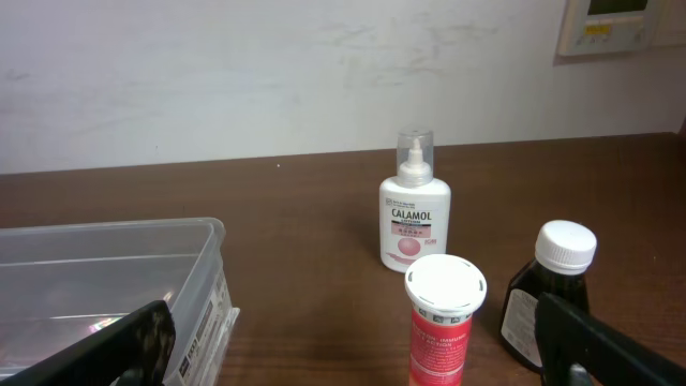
Input: Suppose the planner mirrors the frame horizontally. Which side, left or right, holds the container at column 87, row 271?
Output: right
Input: From the wrist camera's view, on which side of the gripper, right or left, could another object sit while sharing the dark bottle at column 551, row 275's side?
Output: right
